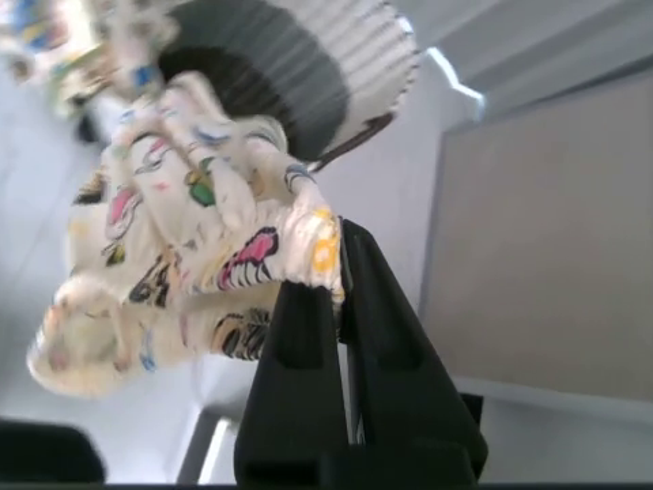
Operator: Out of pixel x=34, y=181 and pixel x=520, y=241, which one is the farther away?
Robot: pixel x=520, y=241
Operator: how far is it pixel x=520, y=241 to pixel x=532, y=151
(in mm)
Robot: 262 millimeters
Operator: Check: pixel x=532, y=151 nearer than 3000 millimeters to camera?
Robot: yes
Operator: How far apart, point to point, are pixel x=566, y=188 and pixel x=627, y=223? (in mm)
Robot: 170 millimeters
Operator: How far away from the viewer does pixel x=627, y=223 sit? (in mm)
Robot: 1000 millimeters
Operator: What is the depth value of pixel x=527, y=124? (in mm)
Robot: 1277 millimeters
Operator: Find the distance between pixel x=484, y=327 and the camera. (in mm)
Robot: 1146 millimeters
